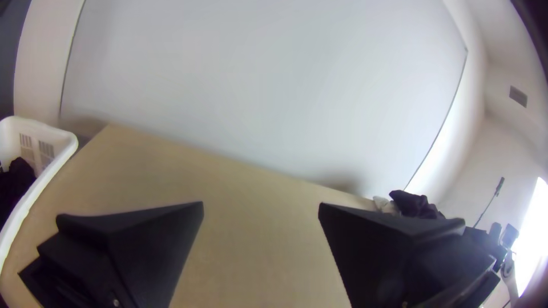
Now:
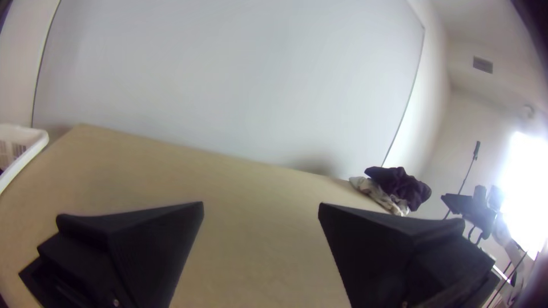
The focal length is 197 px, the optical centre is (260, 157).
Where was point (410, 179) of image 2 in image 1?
[430, 210]
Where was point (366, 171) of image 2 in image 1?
[391, 193]
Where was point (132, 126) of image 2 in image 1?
[163, 128]
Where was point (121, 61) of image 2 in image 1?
[154, 62]
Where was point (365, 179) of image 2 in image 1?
[388, 202]
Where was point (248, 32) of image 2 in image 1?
[290, 43]
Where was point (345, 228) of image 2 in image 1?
on the gripper
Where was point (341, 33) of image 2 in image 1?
[385, 52]
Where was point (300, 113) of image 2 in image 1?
[334, 130]
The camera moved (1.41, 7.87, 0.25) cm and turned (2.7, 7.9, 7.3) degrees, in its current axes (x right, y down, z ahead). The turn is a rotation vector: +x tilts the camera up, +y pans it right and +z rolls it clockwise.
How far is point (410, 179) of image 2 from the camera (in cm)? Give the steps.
In image 1: (430, 210)
Lens distortion: too large to triangulate
Depth ~ 64.3 cm
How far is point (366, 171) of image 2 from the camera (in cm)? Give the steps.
In image 1: (391, 193)
Lens distortion: too large to triangulate
Depth ~ 82.2 cm
